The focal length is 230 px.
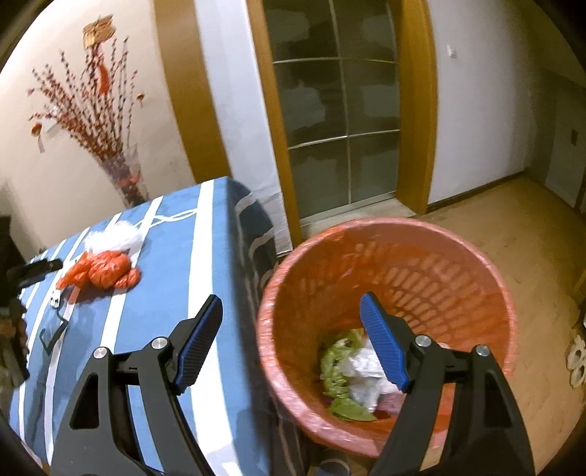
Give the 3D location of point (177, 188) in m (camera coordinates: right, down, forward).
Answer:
(-0.510, -0.222, 0.895)

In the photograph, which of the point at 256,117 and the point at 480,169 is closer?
the point at 256,117

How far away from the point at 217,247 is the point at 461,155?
6.096 ft

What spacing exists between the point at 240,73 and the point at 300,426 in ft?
3.280

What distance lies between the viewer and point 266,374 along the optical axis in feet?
0.530

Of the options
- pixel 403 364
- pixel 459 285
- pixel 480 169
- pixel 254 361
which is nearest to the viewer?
pixel 403 364

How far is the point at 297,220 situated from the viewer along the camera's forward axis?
1.179 metres

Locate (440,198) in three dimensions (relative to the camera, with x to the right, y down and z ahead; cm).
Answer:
(116.1, -31.0, 148.7)

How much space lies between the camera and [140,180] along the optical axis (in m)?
0.542

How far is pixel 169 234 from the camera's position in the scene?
0.333 meters

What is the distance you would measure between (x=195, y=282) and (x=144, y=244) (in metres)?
0.162

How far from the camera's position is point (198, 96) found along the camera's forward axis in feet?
2.270

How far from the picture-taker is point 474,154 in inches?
52.93

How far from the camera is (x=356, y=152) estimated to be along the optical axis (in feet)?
4.564

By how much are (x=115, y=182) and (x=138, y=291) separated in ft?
1.517

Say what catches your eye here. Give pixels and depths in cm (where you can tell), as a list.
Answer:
- crumpled red plastic bag (104,271): 22.3 cm
- red basket (458,264): 24.3 cm
- clear plastic wad (114,236)

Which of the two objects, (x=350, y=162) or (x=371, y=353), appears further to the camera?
(x=350, y=162)

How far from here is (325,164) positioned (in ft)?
4.520
